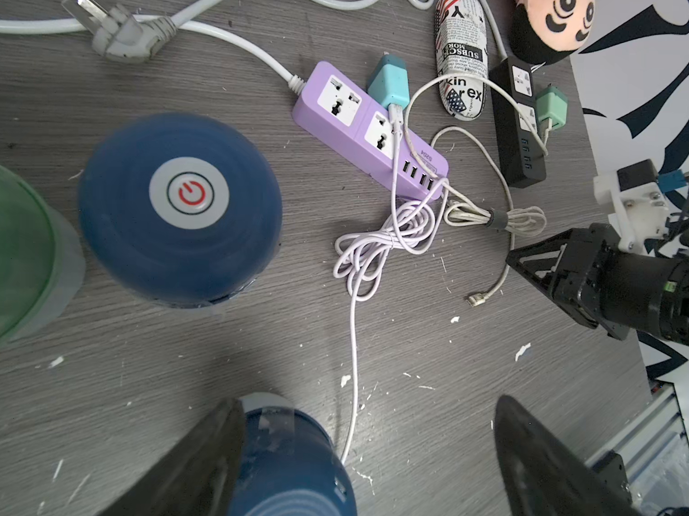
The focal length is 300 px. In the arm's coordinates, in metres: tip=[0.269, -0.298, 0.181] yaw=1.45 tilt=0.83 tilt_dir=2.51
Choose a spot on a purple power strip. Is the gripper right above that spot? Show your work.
Purple power strip: at (337, 111)
Going straight down, the gripper lands at: (262, 357)
Error right in the image ≈ 0.044 m
Error up in the image ≈ 0.195 m
Image right, in the arm's axes = (cos(yaw), sin(yaw)) = (cos(1.45), sin(1.45)) = (0.121, 0.993)
Image up, in the arm's axes = (-sin(yaw), cos(yaw)) = (-0.993, 0.121)
Move = error right * image right + error up * image up = 0.044 * (0.121, 0.993) + 0.195 * (-0.993, 0.121) = (-0.188, 0.067) m
Target = tip + move = (0.269, -0.298) + (-0.188, 0.067) = (0.081, -0.231) m
Length of the move = sqrt((-0.188)^2 + 0.067^2) = 0.200 m
Lined up (within 0.02 m)? 0.200 >= 0.02, so no
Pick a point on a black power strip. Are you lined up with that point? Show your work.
Black power strip: at (521, 155)
Going straight down, the gripper lands at: (262, 357)
Error right in the image ≈ 0.291 m
Error up in the image ≈ 0.215 m
Image right, in the arm's axes = (cos(yaw), sin(yaw)) = (cos(1.45), sin(1.45)) = (0.121, 0.993)
Image up, in the arm's axes = (-sin(yaw), cos(yaw)) = (-0.993, 0.121)
Move = error right * image right + error up * image up = 0.291 * (0.121, 0.993) + 0.215 * (-0.993, 0.121) = (-0.178, 0.315) m
Target = tip + move = (0.269, -0.298) + (-0.178, 0.315) = (0.091, 0.017) m
Length of the move = sqrt((-0.178)^2 + 0.315^2) = 0.362 m
Lined up (within 0.02 m)? 0.362 >= 0.02, so no
